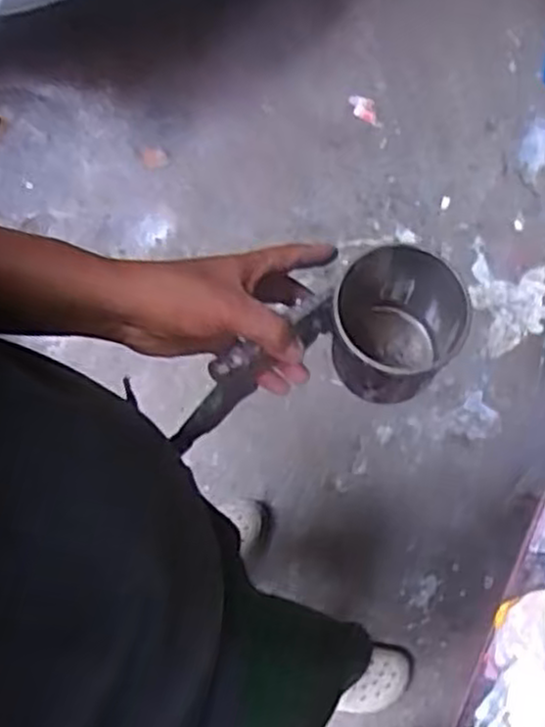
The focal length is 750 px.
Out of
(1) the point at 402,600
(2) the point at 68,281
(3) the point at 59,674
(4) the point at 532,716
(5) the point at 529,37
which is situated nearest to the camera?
(3) the point at 59,674

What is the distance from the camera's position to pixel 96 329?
51.0 centimetres

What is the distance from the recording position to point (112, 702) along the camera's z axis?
1.160 feet

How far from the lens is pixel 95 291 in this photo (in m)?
0.49

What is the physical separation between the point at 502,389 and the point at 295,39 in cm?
85.2

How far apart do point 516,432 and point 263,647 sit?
884 millimetres

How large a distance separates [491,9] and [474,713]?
140.9 cm

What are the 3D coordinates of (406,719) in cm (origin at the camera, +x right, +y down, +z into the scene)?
(23.7, 63.4, 125.7)

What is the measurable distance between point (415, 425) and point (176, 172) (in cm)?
72.2

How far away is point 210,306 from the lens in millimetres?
487

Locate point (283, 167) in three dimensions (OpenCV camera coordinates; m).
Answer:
(0.032, -0.397, 1.594)

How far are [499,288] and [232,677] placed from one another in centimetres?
108.6

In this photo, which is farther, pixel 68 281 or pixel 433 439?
pixel 433 439

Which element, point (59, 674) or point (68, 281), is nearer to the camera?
point (59, 674)

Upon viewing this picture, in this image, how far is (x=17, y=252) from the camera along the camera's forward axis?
0.49m

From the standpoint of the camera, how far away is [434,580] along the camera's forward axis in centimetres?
131.2

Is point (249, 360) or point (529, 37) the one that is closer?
point (249, 360)

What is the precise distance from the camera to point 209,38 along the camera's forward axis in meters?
1.72

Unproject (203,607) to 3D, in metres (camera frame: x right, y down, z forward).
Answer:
(-0.041, 0.149, 0.454)

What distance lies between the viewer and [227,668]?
20.59 inches

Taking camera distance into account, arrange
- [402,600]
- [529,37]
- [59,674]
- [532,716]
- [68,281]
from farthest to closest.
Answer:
[529,37] > [402,600] > [532,716] > [68,281] > [59,674]

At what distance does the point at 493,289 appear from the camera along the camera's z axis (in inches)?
56.63

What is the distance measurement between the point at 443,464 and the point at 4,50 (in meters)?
1.24
